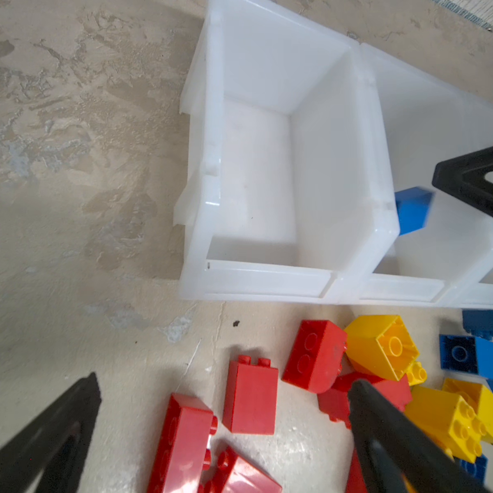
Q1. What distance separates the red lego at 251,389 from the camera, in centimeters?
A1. Around 18.3 cm.

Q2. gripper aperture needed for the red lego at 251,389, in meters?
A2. Looks like 0.035 m.

